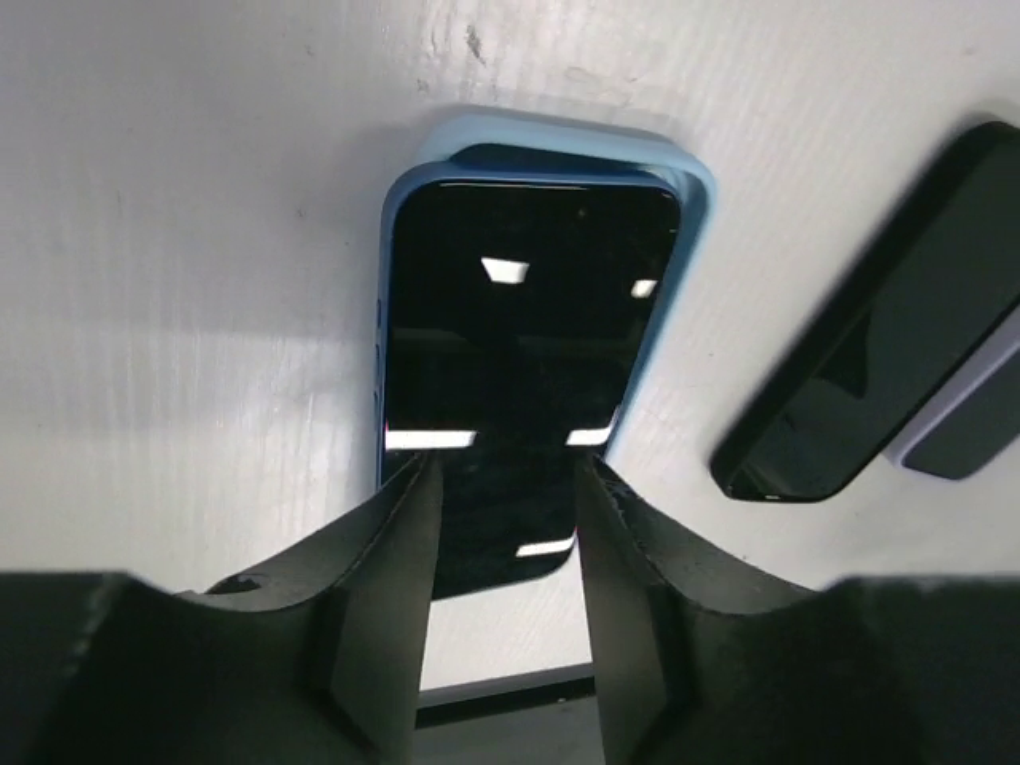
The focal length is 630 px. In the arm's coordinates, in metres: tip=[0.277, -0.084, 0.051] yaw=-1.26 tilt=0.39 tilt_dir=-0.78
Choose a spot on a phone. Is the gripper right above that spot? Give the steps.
Phone: at (510, 351)
Spot straight below the gripper: (481, 412)
Gap right in the image ~ 0.008 m
Gap up in the image ~ 0.018 m
Image right, in the arm's axes = (cos(yaw), sin(yaw)) = (cos(-1.26), sin(-1.26)) = (0.306, -0.952)
Image up, in the arm's axes = (-sin(yaw), cos(yaw)) = (0.952, 0.306)
Move = gap right * image right + gap up * image up = 0.008 * (0.306, -0.952) + 0.018 * (0.952, 0.306) = (0.020, -0.002) m
Target = tip + move = (0.277, -0.084) + (0.020, -0.002) = (0.297, -0.086) m
Distance to move = sqrt(0.020**2 + (-0.002)**2) = 0.02010 m
Lined up (within 0.02 m)? 0.02010 >= 0.02, so no
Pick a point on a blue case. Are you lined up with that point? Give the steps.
Blue case: at (697, 201)
Spot straight below the gripper: (481, 412)
Gap right in the image ~ 0.059 m
Gap up in the image ~ 0.046 m
Image right, in the arm's axes = (cos(yaw), sin(yaw)) = (cos(-1.26), sin(-1.26)) = (0.306, -0.952)
Image up, in the arm's axes = (-sin(yaw), cos(yaw)) = (0.952, 0.306)
Move = gap right * image right + gap up * image up = 0.059 * (0.306, -0.952) + 0.046 * (0.952, 0.306) = (0.062, -0.042) m
Target = tip + move = (0.277, -0.084) + (0.062, -0.042) = (0.339, -0.126) m
Distance to move = sqrt(0.062**2 + (-0.042)**2) = 0.075 m
Lined up (within 0.02 m)? 0.075 >= 0.02, so no
